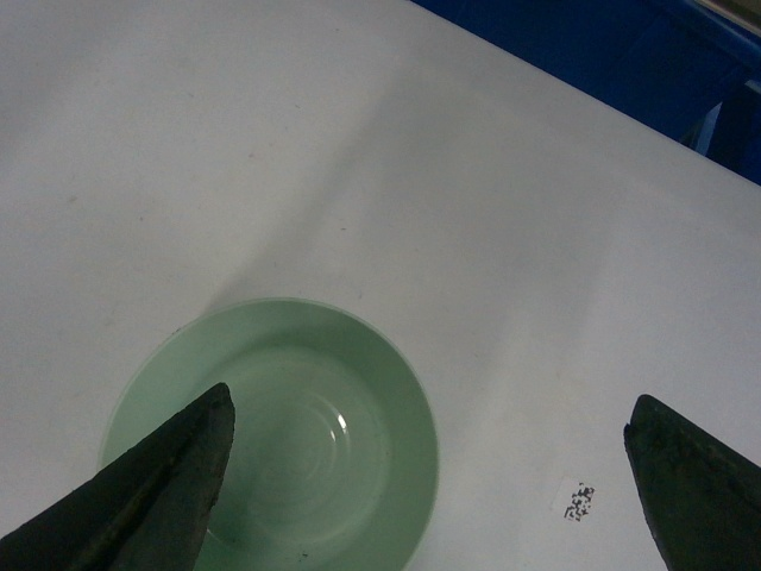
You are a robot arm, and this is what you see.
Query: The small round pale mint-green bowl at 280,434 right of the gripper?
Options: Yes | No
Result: No
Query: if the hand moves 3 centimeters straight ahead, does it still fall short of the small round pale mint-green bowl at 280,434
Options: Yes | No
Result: Yes
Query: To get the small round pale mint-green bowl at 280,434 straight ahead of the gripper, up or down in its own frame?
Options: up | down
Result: down
